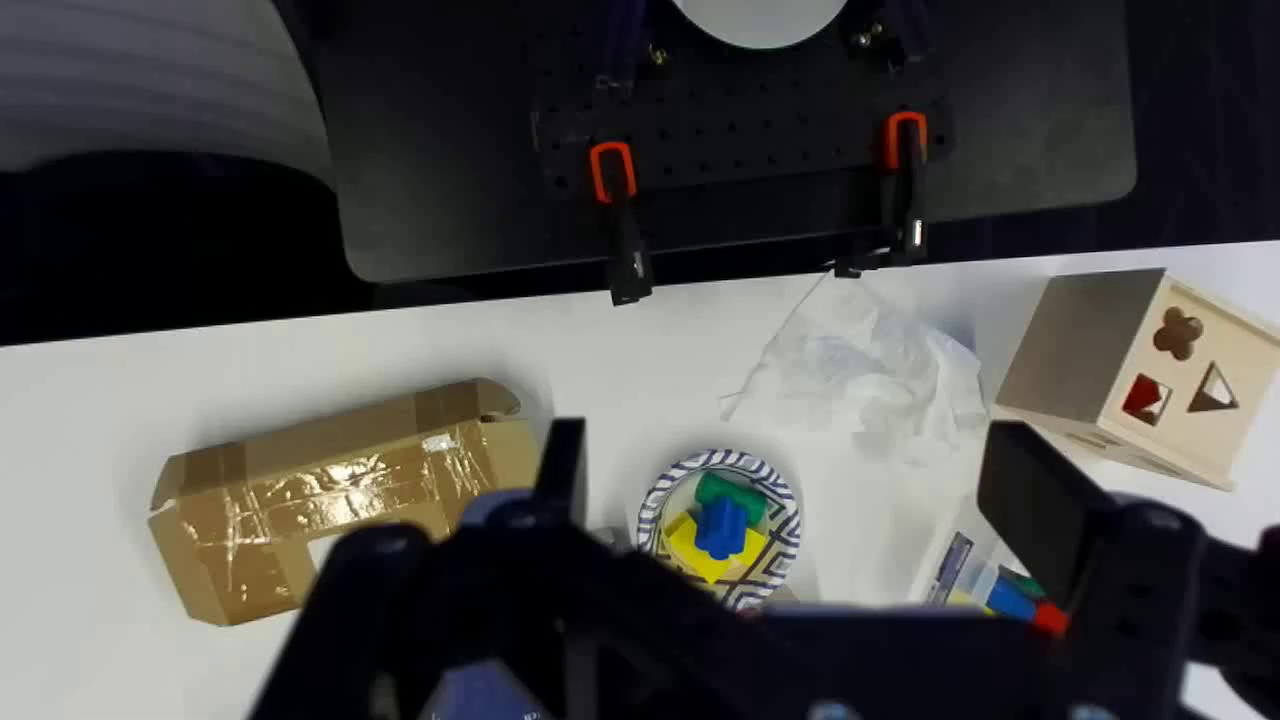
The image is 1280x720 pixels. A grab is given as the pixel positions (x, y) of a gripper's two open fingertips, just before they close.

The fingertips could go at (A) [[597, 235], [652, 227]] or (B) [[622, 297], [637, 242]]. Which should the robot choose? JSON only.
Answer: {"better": "A", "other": "too_narrow"}

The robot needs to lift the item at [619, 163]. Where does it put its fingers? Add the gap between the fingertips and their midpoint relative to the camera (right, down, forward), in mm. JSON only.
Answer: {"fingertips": [[595, 227], [649, 218]], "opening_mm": 38, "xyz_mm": [-17, -98, 518]}

